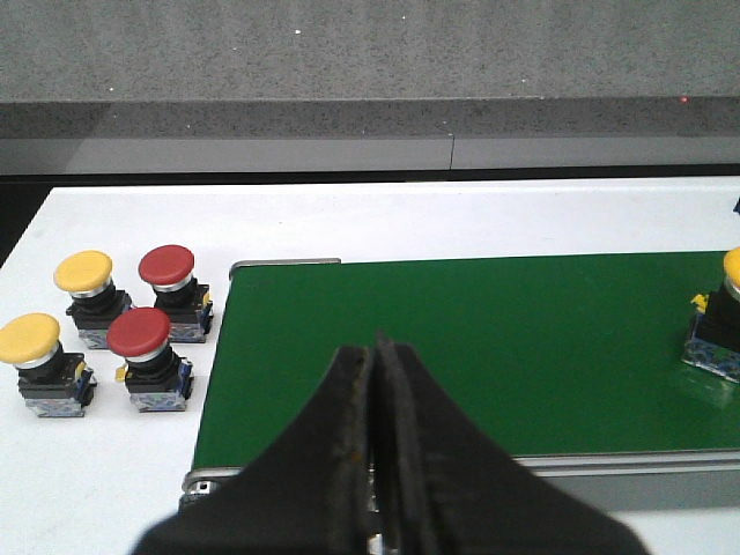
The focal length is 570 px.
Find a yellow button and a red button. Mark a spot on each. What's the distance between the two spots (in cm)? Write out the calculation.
Yellow button: at (29, 335), depth ~ 35.2 cm
Red button: at (140, 330), depth ~ 35.5 cm
Offset in the image plane ~ 6.7 cm
Depth offset = 35.5 - 35.2 = 0.3 cm
Distance = sqrt(offset in the image plane**2 + depth offset**2) = sqrt(6.7**2 + 0.3**2) = 6.7 cm
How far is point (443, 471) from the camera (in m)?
0.07
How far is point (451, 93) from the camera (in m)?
0.52
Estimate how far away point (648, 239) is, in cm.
51.2
